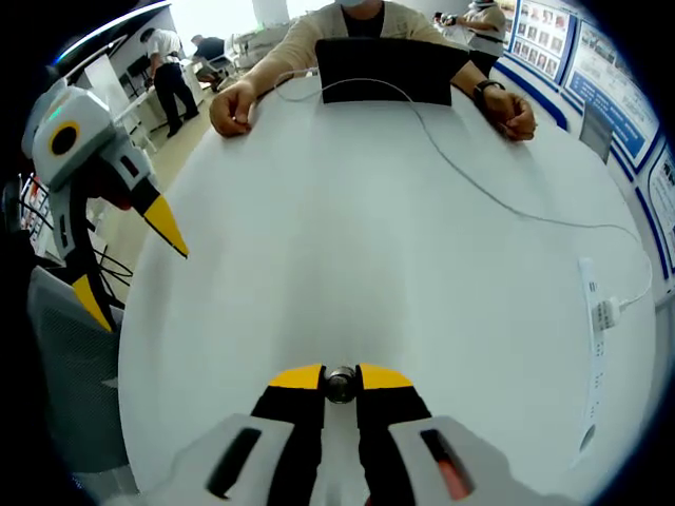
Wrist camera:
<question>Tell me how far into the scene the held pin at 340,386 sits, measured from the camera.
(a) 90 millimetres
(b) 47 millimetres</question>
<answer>a</answer>
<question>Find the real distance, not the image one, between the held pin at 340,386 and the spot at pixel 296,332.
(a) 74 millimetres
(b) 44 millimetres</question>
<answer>a</answer>
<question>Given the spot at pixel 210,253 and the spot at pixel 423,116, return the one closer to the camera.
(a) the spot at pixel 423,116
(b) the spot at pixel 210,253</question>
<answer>b</answer>
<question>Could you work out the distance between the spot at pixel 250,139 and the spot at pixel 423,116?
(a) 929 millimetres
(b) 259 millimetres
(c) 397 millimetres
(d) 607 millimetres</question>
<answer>b</answer>
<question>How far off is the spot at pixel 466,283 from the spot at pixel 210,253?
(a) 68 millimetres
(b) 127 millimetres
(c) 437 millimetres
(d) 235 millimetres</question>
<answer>d</answer>
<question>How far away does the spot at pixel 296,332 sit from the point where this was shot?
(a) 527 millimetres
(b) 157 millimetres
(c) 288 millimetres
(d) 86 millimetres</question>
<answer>b</answer>
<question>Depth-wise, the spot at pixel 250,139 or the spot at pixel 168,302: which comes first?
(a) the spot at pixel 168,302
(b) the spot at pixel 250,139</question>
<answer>a</answer>
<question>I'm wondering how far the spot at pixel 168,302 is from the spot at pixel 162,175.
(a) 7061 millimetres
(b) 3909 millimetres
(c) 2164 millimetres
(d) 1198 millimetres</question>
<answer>c</answer>
